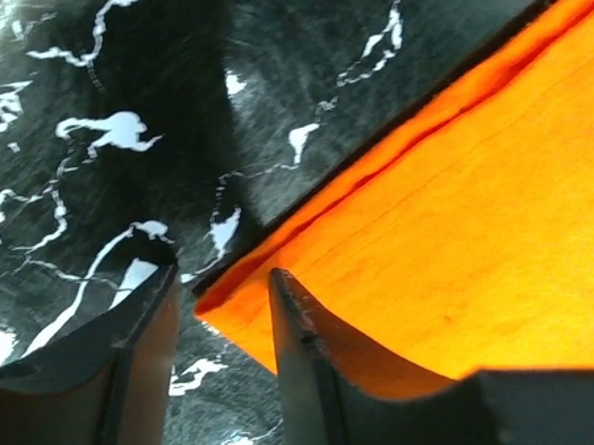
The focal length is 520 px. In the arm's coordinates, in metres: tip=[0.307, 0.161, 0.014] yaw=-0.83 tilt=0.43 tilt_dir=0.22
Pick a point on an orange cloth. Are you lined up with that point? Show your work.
Orange cloth: at (482, 240)
Spot straight below the gripper: (218, 272)
Gap right in the picture ≈ 0.087 m
Gap up in the picture ≈ 0.003 m
Picture right, in the arm's axes = (cos(yaw), sin(yaw)) = (cos(-0.83), sin(-0.83)) = (0.675, -0.738)
Picture up, in the arm's axes = (-sin(yaw), cos(yaw)) = (0.738, 0.675)
Move = gap right × picture right + gap up × picture up = 0.087 × (0.675, -0.738) + 0.003 × (0.738, 0.675) = (0.061, -0.062) m
Target = tip + move = (0.307, 0.161) + (0.061, -0.062) = (0.368, 0.099) m
Length of the move = √(0.061² + (-0.062)²) = 0.087 m
Lined up (within 0.02 m)? 0.087 ≥ 0.02, so no
